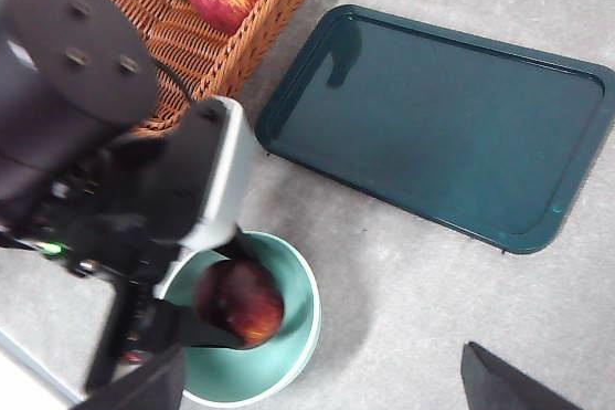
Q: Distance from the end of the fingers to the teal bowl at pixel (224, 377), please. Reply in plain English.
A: Roughly 9 in.
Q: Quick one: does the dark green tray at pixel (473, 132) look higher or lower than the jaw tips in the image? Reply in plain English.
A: In the image, the dark green tray at pixel (473, 132) appears higher than the jaw tips.
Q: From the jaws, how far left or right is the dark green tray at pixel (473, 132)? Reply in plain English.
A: From here, 5 in to the right.
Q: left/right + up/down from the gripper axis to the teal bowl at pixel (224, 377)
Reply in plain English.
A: The gripper should go 3 in to the left and 5 in down.
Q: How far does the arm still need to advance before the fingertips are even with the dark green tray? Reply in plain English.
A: The dark green tray is 12 in ahead.
